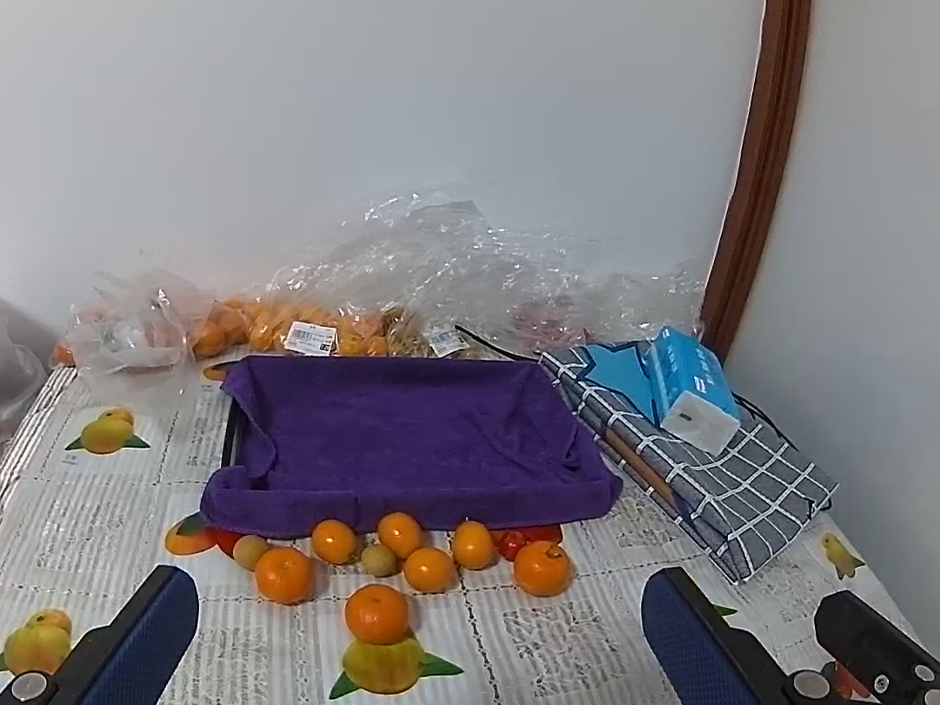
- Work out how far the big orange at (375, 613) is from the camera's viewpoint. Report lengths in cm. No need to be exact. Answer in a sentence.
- The estimated depth of the big orange at (375, 613) from the camera is 32 centimetres.
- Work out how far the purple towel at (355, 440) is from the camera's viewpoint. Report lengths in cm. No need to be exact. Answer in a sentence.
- The estimated depth of the purple towel at (355, 440) from the camera is 50 centimetres.
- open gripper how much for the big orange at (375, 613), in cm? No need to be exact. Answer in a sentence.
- A grasp on the big orange at (375, 613) requires a jaw opening of about 4 centimetres.
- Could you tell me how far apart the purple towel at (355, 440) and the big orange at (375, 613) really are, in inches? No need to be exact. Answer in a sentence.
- A straight line from the purple towel at (355, 440) to the big orange at (375, 613) would be 8 inches long.
